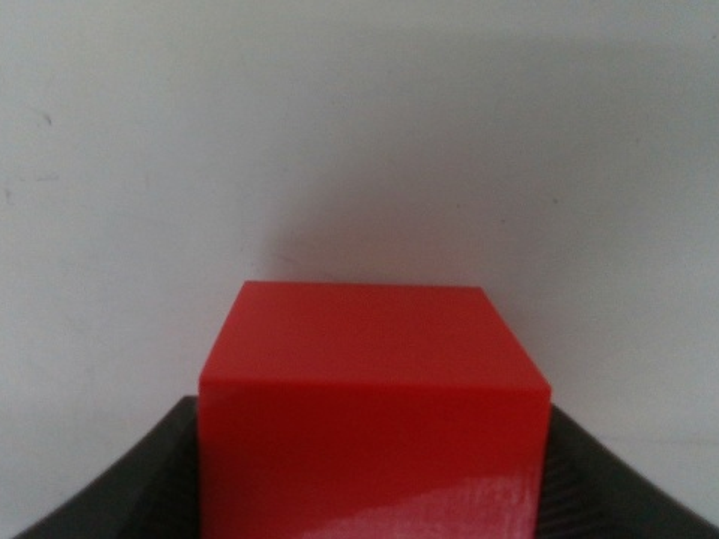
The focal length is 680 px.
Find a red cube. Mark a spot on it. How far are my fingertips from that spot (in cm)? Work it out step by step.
Where the fingertips would meet: pixel (357, 455), depth ≈ 11.9 cm
Red cube: pixel (376, 391), depth ≈ 9.5 cm
Forward = object depth − fingertip depth = 9.5 − 11.9 = -2.4 cm
Right of the fingertips ≈ 0.1 cm
Down from the fingertips ≈ -1.5 cm
Total distance = √(forward² + right² + down²) = √((-2.4)² + 0.1² + (-1.5)²) = 2.8 cm
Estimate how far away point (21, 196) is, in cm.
14.3
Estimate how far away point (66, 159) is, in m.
0.140
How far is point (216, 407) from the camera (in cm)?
9.6
